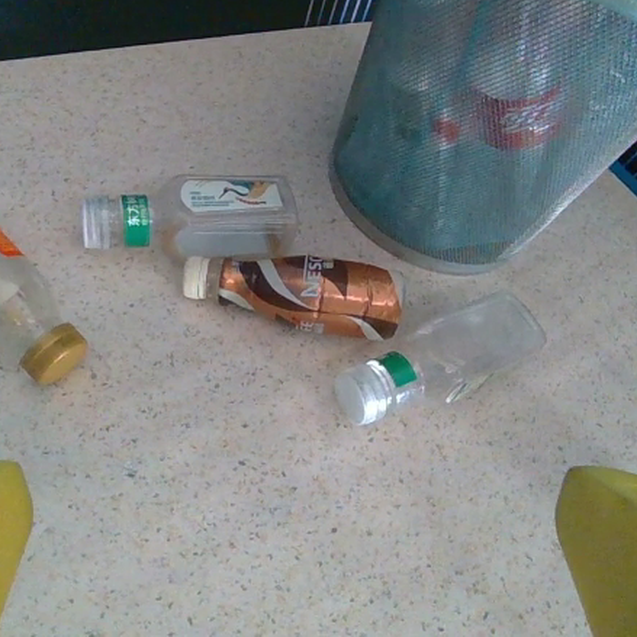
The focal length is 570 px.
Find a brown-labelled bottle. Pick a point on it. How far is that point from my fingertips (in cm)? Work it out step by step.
Where the fingertips would meet: pixel (290, 495), depth ~ 9.3 cm
Brown-labelled bottle: pixel (327, 296), depth ~ 40.8 cm
Ahead = object depth - fingertip depth = 40.8 - 9.3 = 31.5 cm
Right of the fingertips ~ 3.1 cm
Down from the fingertips ~ -2.8 cm
Distance = sqrt(ahead**2 + right**2 + down**2) = sqrt(31.5**2 + 3.1**2 + (-2.8)**2) = 31.8 cm
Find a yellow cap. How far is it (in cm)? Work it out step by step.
Pixel: (58, 350)
Edges: (32, 377), (77, 332)
Size in the image = sqrt((77 - 32)**2 + (377 - 332)**2) = 64 px
Physical size ~ 3.9 cm
Depth = focal length * physical size / size in the image = 570 * 3.9 / 64 = 34.7 cm
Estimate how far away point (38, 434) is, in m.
0.359
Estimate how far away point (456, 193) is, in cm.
43.9
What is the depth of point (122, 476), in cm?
35.6
